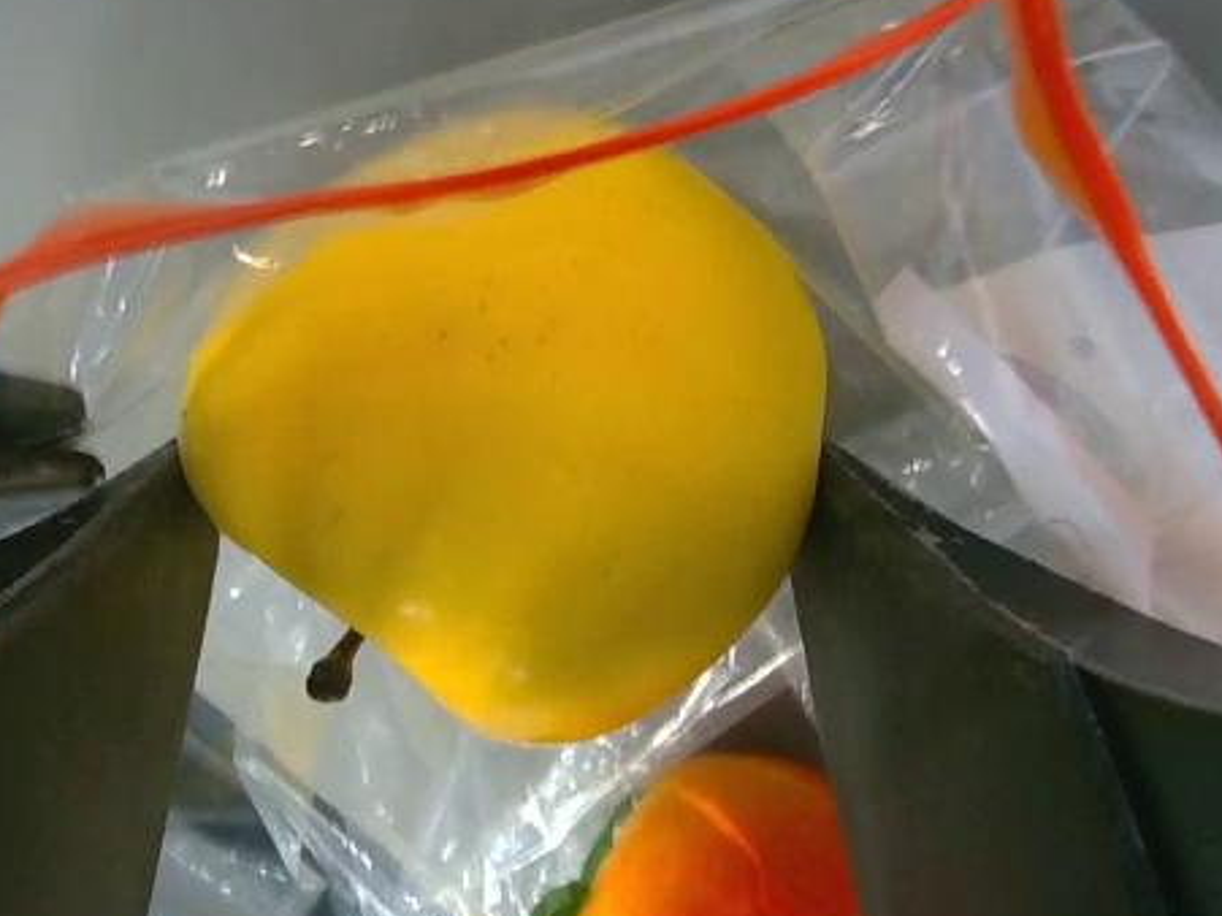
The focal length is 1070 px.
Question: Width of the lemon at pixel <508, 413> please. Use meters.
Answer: 0.07m.

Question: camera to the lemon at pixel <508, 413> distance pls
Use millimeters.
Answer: 113mm.

